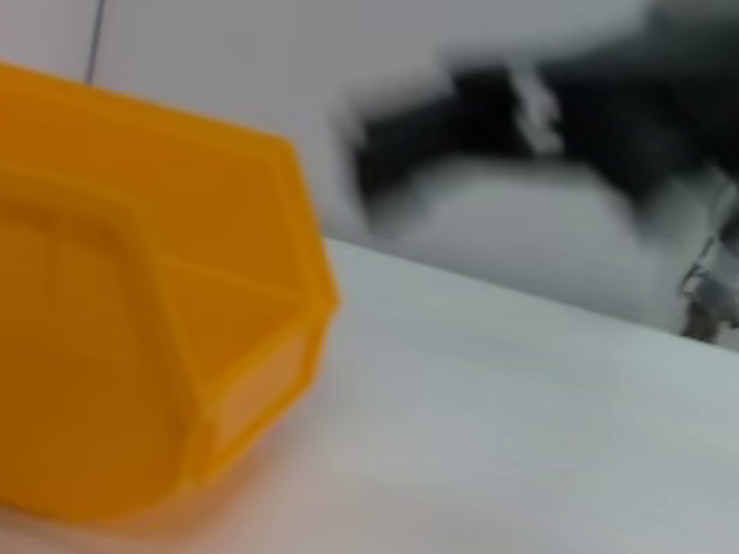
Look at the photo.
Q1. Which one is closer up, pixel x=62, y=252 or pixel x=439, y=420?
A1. pixel x=62, y=252

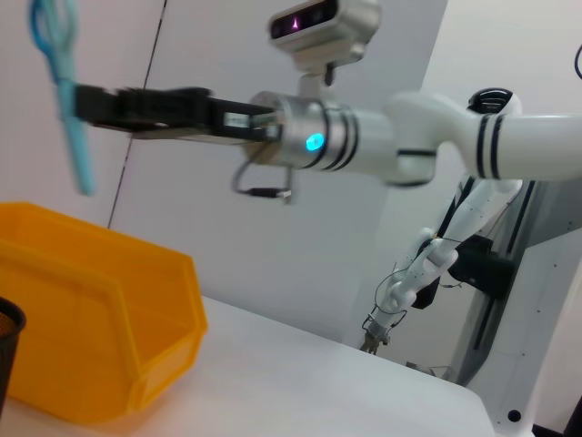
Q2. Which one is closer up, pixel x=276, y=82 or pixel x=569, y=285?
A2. pixel x=276, y=82

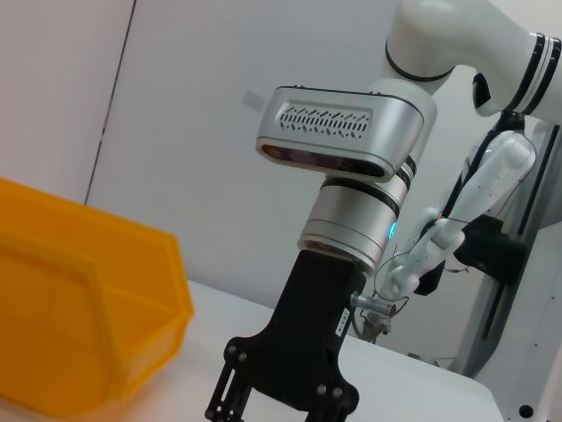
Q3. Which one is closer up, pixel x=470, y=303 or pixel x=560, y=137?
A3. pixel x=560, y=137

